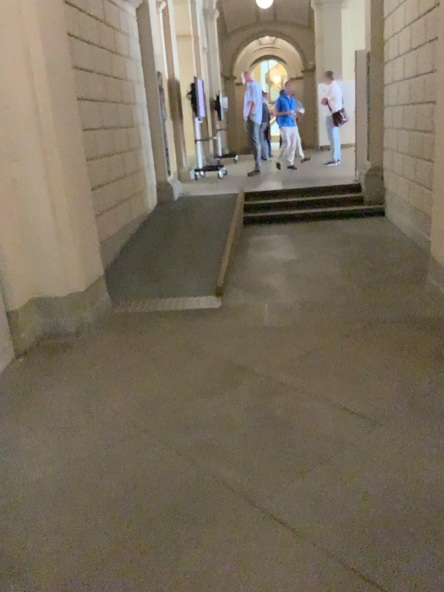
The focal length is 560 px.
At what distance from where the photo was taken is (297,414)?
9.34 feet

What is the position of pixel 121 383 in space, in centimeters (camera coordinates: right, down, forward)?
(-61, 53, 336)

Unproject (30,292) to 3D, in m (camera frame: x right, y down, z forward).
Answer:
(-1.37, -0.02, 4.01)

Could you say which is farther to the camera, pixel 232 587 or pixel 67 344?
pixel 67 344

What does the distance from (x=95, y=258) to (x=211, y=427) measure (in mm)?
2120

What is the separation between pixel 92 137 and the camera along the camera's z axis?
16.0 ft

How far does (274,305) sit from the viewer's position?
4.48 metres

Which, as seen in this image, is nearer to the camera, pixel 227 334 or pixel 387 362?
pixel 387 362

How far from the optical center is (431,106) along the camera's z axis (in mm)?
4420

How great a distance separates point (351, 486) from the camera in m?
2.26

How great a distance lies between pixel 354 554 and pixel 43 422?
1.78 meters

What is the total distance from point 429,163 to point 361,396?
2540 millimetres

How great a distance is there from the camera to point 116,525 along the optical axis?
84.8 inches

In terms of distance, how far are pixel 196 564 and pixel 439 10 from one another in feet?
12.0

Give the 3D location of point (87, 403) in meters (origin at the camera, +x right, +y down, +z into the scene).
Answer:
(-0.76, 0.61, 3.13)

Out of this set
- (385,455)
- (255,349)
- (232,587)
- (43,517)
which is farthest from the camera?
(255,349)

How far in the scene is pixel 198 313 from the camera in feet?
14.7

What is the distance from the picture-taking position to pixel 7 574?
6.44ft

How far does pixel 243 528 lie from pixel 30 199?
2684mm

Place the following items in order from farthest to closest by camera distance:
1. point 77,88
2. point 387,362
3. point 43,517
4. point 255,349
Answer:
1. point 77,88
2. point 255,349
3. point 387,362
4. point 43,517

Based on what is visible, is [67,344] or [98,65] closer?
[67,344]

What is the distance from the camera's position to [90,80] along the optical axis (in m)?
4.68

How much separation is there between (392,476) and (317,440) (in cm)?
40
